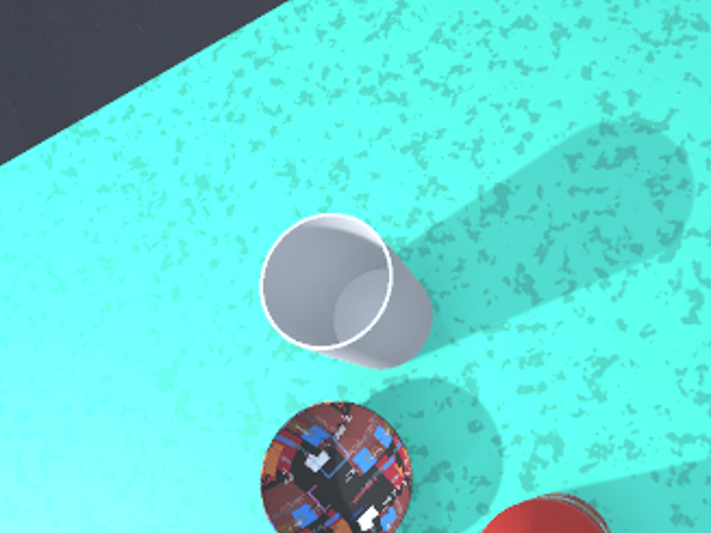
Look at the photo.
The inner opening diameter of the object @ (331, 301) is 74 mm.
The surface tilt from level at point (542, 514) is 59 degrees.
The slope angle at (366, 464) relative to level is 0 degrees.
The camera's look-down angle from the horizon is 66 degrees.
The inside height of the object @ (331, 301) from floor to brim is 107 mm.
